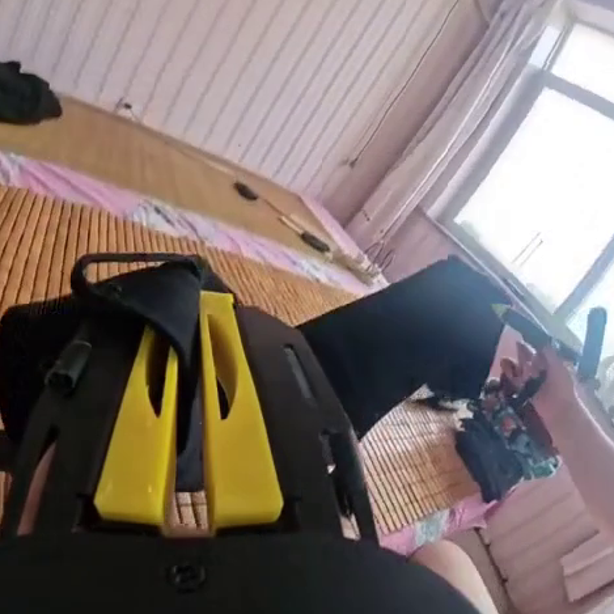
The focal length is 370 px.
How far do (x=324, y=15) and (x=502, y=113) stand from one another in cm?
133.9

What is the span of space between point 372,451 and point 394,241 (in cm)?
200.3

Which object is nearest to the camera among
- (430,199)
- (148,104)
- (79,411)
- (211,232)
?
(79,411)

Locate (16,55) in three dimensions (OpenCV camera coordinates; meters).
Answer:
(-1.295, -1.224, 1.105)

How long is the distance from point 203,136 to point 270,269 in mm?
1180

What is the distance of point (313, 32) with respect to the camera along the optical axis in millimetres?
1736

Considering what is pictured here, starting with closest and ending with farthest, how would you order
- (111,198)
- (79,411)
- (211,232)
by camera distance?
(79,411) → (111,198) → (211,232)

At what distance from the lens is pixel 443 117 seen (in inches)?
89.95

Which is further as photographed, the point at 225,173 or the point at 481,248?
the point at 481,248

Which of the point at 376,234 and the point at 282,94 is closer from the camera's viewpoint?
the point at 282,94

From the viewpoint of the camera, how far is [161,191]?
3.769 feet

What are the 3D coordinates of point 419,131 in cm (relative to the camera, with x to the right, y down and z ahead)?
(85.1, -119.2, 242.8)

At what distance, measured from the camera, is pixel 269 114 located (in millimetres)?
1988

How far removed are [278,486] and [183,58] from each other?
206.0 cm

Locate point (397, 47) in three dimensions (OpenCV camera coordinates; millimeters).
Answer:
(672, -1580, 1995)

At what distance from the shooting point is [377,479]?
2.462ft

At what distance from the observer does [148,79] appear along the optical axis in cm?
153.9

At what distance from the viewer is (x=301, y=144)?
2.221 metres

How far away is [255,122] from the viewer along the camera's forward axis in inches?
78.19

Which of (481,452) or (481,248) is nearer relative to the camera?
(481,452)

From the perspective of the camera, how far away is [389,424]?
37.38 inches

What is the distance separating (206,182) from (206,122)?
24.69 inches

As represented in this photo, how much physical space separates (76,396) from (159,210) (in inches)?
42.85
